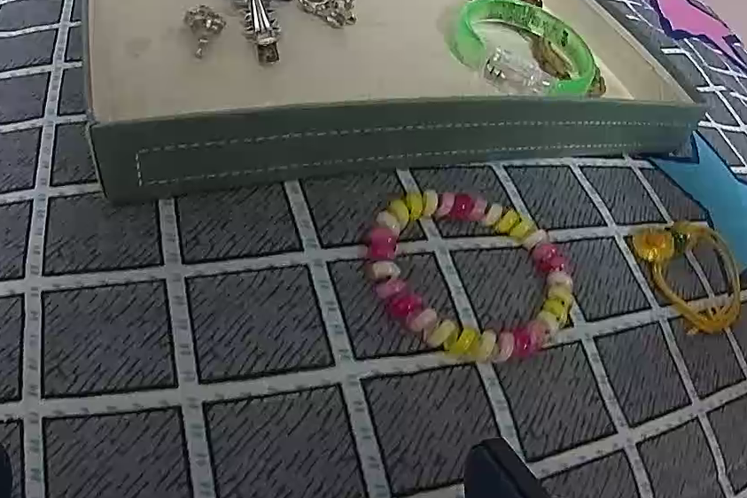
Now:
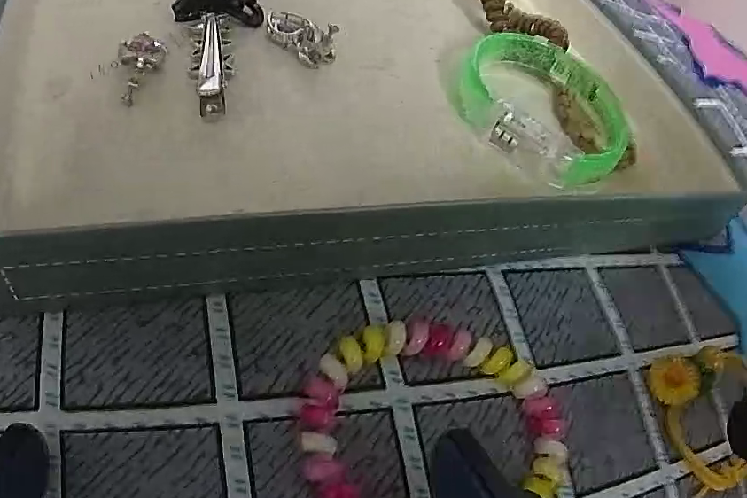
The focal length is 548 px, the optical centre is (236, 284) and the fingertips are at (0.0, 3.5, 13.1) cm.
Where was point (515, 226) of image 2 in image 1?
[510, 123]
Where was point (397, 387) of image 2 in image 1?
[435, 239]
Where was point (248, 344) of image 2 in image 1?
[321, 212]
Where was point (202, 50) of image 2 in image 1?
[252, 15]
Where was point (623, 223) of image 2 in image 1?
[595, 126]
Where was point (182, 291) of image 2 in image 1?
[268, 176]
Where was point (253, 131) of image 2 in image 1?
[303, 71]
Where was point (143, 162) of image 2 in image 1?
[221, 95]
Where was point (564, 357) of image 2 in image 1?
[561, 224]
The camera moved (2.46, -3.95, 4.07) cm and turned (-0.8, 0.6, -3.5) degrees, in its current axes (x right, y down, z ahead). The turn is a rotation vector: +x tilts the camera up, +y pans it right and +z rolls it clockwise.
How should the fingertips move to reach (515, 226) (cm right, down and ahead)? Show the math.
Same point in image 1: (510, 123)
Lens distortion: too large to triangulate
Estimated depth ≈ 13.6 cm
Right of the camera ≈ 7.7 cm
Down from the camera ≈ -1.6 cm
From the fingertips = (right, down, depth) − fingertips = (7.7, -1.6, 13.6) − (0.0, 3.5, 13.1) = (7.7, -5.1, 0.5) cm
Would closing now pinch that exact spot? no
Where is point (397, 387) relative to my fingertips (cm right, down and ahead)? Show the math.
Same point in image 1: (435, 239)
Lens distortion: small
Without the rotation = (435, 239) rotated by (0.8, -0.6, 3.5) degrees = (431, 244)
Shift in y = 244 − 387 = -143 px
Pixels from centre = 244 − 284 = -40 px
Depth = (focal length × move down − pixels from centre × move ahead) / shift = (548 × (-3.95) − (-40) × 4.07) / (-143) = (-2164.6 − (-162.8)) / (-143) = -2001.8 / (-143) = 14.0 cm
Right of the camera ≈ 4.3 cm
Down from the camera ≈ 2.8 cm
From the fingertips = (right, down, depth) − fingertips = (4.3, 2.8, 14.0) − (0.0, 3.5, 13.1) = (4.3, -0.7, 0.9) cm
Would closing now pinch that exact spot? maybe
